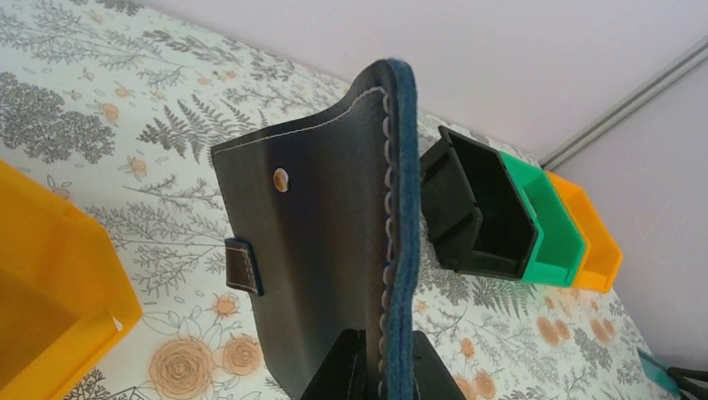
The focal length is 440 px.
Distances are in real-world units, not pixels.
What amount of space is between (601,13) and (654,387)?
1.903 feet

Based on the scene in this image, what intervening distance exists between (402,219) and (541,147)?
0.96 m

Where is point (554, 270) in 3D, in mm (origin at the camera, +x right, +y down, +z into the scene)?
(271, 95, 578)

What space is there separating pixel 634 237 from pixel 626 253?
35 mm

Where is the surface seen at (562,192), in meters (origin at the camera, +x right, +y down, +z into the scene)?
(0.352, -0.012, 0.719)

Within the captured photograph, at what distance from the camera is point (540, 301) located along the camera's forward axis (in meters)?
0.59

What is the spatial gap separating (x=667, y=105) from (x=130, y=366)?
0.95m

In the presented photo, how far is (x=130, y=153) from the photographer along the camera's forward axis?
1.177 ft

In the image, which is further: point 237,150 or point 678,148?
point 678,148

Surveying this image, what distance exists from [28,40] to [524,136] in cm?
80.2

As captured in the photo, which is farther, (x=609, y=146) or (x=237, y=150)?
(x=609, y=146)

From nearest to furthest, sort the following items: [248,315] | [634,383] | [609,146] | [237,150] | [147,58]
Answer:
1. [237,150]
2. [248,315]
3. [147,58]
4. [634,383]
5. [609,146]

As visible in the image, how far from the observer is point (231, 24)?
52.5 centimetres

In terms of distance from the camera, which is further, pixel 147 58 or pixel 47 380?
pixel 147 58

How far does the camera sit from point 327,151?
95 mm

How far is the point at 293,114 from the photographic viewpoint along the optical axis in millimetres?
516

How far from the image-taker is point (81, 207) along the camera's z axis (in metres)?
0.31

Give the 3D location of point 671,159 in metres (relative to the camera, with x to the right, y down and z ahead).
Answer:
(0.596, -0.076, 0.783)

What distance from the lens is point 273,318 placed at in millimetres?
172

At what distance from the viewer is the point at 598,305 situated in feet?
2.27

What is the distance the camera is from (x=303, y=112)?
530 millimetres

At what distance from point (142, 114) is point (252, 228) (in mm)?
279

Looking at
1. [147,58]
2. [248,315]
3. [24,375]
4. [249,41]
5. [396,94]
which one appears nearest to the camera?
[396,94]
